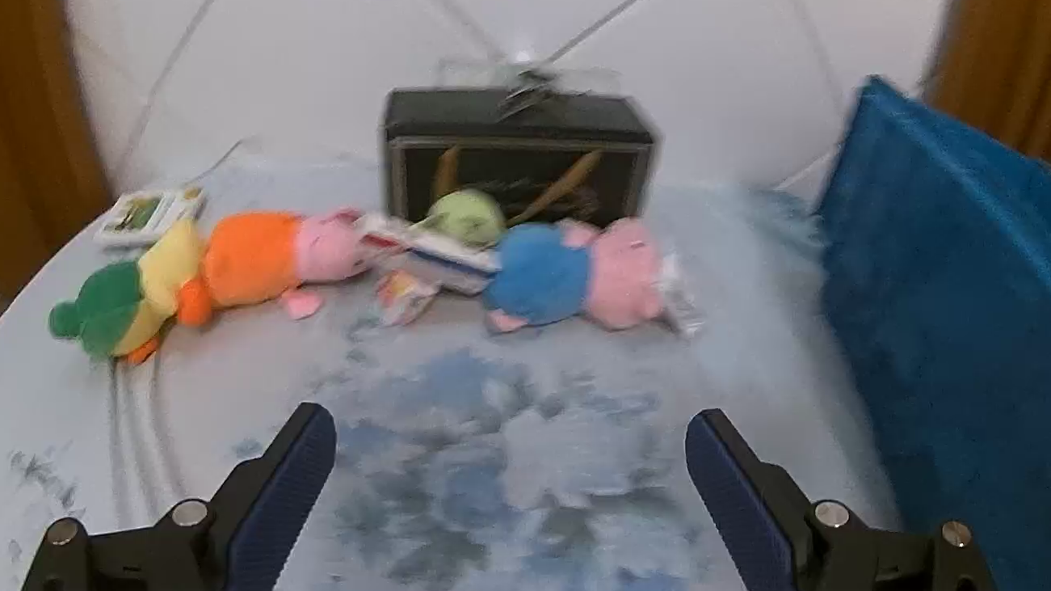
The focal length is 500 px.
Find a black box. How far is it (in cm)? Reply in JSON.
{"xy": [521, 166], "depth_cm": 48.0}
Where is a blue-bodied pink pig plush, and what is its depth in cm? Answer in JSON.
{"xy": [573, 280], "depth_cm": 47.3}
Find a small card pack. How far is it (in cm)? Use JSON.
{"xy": [149, 215], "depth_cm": 55.6}
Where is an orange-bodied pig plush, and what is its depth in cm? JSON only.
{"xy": [275, 255], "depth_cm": 46.1}
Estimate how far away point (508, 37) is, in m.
0.609
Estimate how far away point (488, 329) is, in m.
0.501
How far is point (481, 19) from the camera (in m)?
0.591
